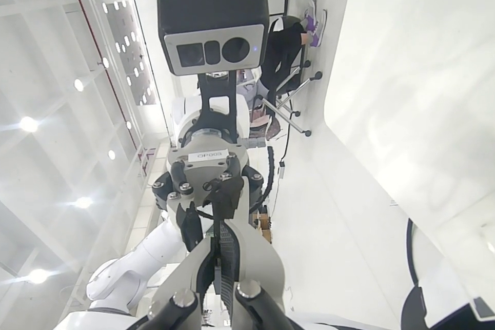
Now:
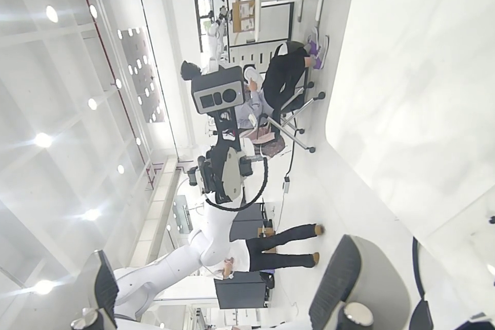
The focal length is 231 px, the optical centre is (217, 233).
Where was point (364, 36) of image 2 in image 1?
[369, 4]
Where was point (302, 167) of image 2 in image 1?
[298, 152]
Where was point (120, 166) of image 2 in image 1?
[111, 151]
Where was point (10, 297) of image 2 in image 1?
[5, 286]
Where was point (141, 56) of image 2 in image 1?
[128, 32]
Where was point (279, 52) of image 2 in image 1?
[275, 27]
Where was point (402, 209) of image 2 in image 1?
[406, 197]
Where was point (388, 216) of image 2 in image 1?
[384, 202]
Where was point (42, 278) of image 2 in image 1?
[36, 267]
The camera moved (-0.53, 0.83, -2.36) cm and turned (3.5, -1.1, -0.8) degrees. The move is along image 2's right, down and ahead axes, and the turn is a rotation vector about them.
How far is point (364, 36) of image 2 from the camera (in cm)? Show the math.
Same point in image 1: (369, 4)
Lens distortion: small
Without the rotation = (369, 4) rotated by (-3.5, 1.1, 0.8) degrees = (370, 30)
Disparity in x = 370 - 364 = 6 px, too small to triangulate
Depth: about 41.7 cm
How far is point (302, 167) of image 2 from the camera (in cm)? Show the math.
Same point in image 1: (298, 152)
Lens distortion: small
Without the rotation = (298, 152) rotated by (-3.5, 1.1, 0.8) degrees = (302, 168)
Disparity in y = 168 - 167 = 1 px, too small to triangulate
Depth: about 291.5 cm
